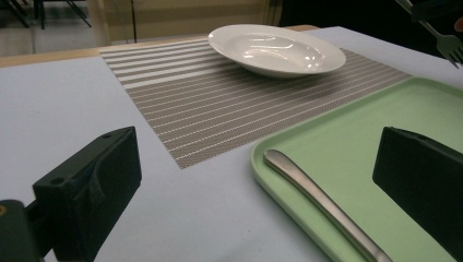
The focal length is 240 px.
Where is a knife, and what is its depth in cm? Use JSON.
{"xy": [276, 161], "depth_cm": 20.1}
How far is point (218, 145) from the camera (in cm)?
22.4
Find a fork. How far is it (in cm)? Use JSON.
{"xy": [449, 43], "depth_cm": 33.5}
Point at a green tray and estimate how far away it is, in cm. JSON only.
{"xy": [330, 144], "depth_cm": 23.7}
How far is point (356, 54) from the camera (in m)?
0.493
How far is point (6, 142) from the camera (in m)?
0.202
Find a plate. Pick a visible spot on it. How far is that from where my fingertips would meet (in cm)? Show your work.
Where the fingertips would meet: at (252, 135), depth ≈ 11.2 cm
Plate: at (280, 52), depth ≈ 42.6 cm
Forward = object depth − fingertip depth = 42.6 − 11.2 = 31.4 cm
Right of the fingertips ≈ 7.8 cm
Down from the fingertips ≈ -14.3 cm
Straight-line distance = √(forward² + right² + down²) = √(31.4² + 7.8² + (-14.3)²) = 35.4 cm
